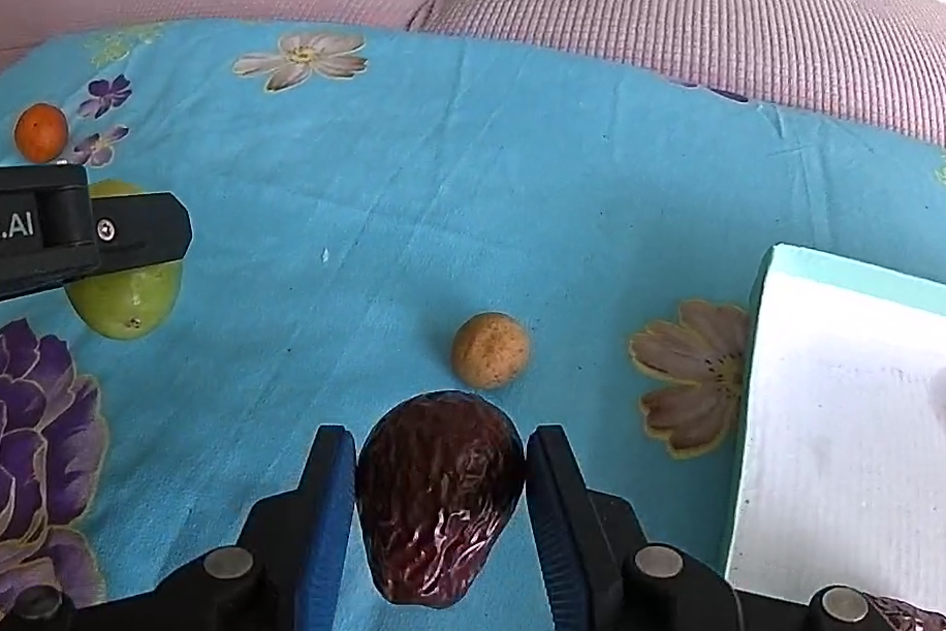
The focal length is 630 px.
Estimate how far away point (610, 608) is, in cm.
7.0
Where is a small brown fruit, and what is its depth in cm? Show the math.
Position in the image: (491, 347)
Edges: (463, 324), (516, 377)
Span in pixels = sqrt((516 - 463)^2 + (377 - 324)^2) = 75 px
Actual span ≈ 2.4 cm
Depth = focal length * actual span / span in pixels = 630 * 2.4 / 75 = 20.2 cm
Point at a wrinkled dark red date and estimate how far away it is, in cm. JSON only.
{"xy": [439, 468], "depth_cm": 11.3}
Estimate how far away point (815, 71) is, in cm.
36.6
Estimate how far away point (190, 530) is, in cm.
17.8
